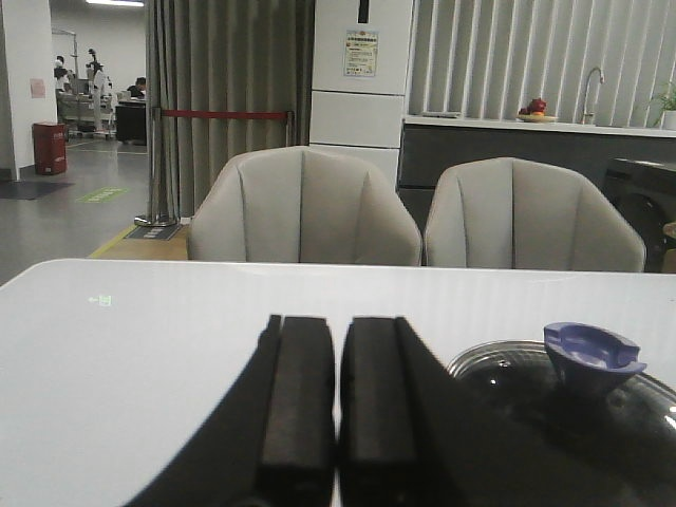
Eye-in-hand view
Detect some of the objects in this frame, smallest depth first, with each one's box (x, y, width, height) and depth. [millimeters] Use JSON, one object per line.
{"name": "beige chair", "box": [188, 147, 233, 118], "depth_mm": 1178}
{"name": "beige chair", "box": [425, 158, 220, 113], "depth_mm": 1214}

